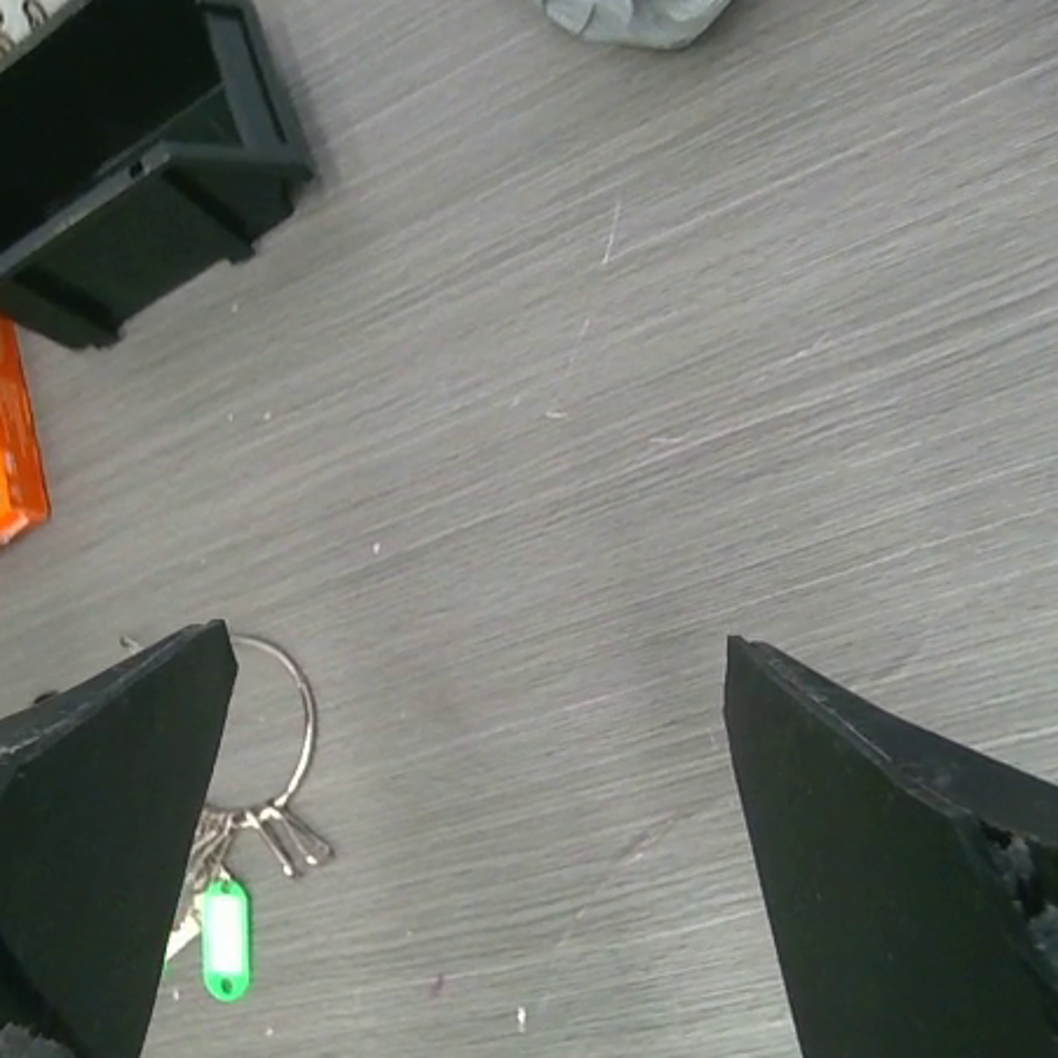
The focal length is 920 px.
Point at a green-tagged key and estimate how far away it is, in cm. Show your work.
Pixel: (228, 906)
Edges: (226, 880), (226, 1000)
Apparent span = 1000 - 880 = 120 px
Actual span ≈ 4.9 cm
Distance = focal length × actual span / apparent span = 920 × 4.9 / 120 = 37.6 cm
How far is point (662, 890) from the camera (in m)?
0.33
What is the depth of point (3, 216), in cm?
48.0
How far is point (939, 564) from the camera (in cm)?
31.4
